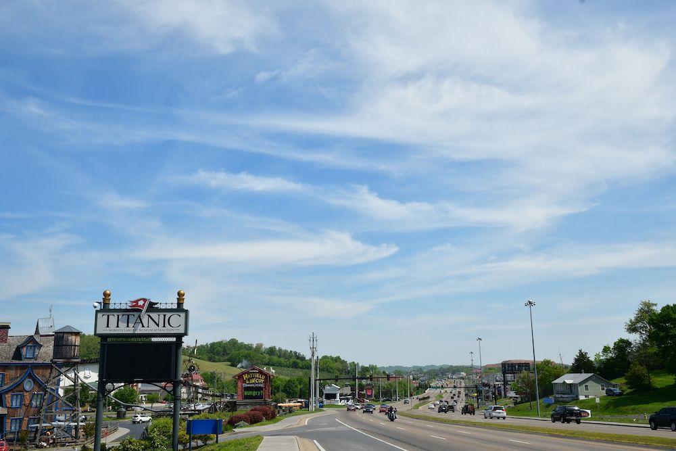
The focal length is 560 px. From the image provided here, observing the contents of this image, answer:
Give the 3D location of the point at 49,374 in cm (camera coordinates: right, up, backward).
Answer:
(-3037, -1574, -5931)

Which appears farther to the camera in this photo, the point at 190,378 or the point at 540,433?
the point at 190,378

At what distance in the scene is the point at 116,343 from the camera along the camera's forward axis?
2825cm

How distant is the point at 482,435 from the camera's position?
36000mm

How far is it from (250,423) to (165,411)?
24055mm

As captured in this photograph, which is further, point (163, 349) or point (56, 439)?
point (56, 439)

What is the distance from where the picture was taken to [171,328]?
2859cm

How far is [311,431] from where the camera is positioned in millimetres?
48094

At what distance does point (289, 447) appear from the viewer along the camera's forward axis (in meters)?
29.1

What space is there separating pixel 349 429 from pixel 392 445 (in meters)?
19.6

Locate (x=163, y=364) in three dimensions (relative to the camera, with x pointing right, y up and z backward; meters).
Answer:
(-8.77, -6.98, -28.36)

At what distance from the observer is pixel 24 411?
60.2 metres

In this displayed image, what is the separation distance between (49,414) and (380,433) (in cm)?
3884

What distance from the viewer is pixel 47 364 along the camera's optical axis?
64.7 meters

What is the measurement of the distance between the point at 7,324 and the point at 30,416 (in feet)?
41.8

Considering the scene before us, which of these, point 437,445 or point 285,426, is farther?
point 285,426

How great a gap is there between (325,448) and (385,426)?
76.6 feet

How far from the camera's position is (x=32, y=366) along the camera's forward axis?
63375 millimetres

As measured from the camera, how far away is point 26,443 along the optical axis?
5428 cm

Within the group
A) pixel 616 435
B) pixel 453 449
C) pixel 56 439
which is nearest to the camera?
pixel 453 449

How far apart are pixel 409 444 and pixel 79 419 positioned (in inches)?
1598

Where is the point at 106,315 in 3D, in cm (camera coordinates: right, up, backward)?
(-1183, -459, -2877)

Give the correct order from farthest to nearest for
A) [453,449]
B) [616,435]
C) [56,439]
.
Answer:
[56,439]
[616,435]
[453,449]
